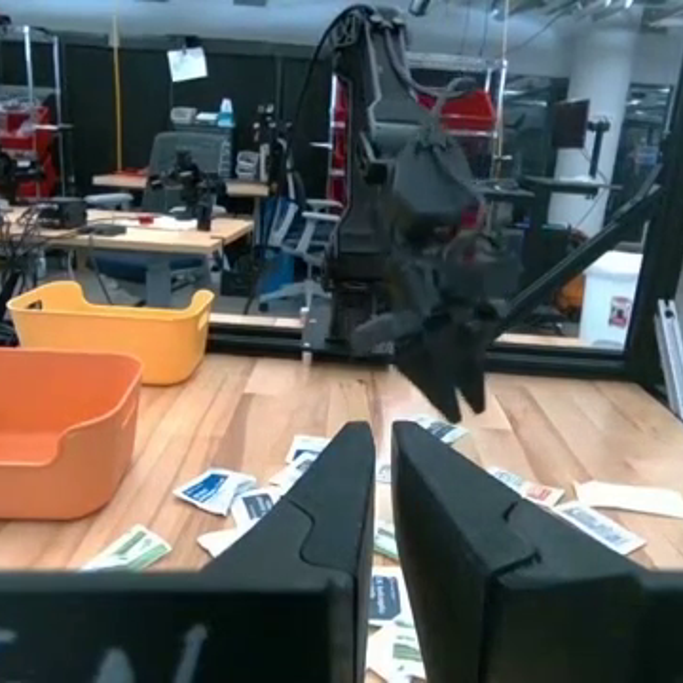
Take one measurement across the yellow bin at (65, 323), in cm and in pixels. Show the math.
Physical span ~ 19.2 cm
Opposite edges: (16, 326), (205, 339)
Span in pixels = sqrt((205 - 16)**2 + (339 - 326)**2) = 189 px
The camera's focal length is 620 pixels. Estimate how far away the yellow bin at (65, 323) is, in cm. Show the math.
Depth = focal length * physical span / span in pixels = 620 * 19.2 / 189 = 63.0 cm
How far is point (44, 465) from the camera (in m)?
0.39
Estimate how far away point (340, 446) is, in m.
0.09
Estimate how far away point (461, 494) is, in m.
0.08
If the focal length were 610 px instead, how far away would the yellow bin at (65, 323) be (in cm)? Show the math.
Depth = focal length * physical span / span in pixels = 610 * 19.2 / 189 = 62.0 cm
